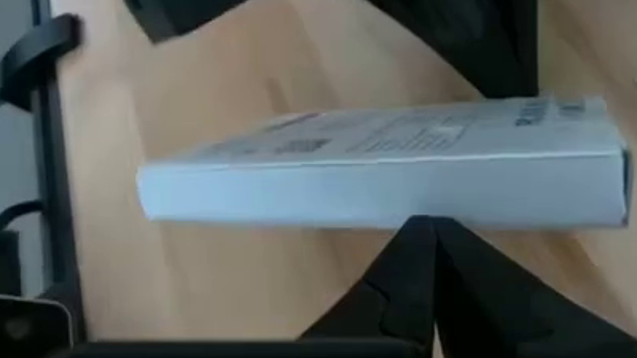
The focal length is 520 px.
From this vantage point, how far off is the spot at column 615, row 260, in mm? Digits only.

146

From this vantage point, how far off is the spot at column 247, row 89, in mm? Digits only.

225

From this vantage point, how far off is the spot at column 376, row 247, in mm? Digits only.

176

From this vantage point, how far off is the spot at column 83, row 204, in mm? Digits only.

234

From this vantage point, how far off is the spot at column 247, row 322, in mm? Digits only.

184

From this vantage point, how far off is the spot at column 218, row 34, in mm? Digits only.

245

